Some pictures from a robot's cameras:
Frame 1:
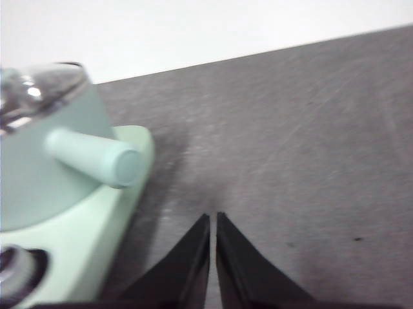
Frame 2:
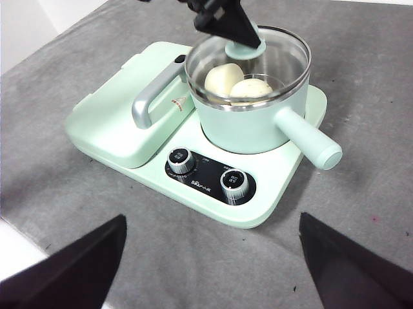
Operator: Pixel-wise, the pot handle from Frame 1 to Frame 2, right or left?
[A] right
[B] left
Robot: [A] right
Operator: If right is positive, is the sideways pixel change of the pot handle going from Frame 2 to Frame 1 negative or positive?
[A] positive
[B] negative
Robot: [B] negative
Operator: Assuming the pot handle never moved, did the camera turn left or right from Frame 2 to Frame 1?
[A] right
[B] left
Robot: [A] right
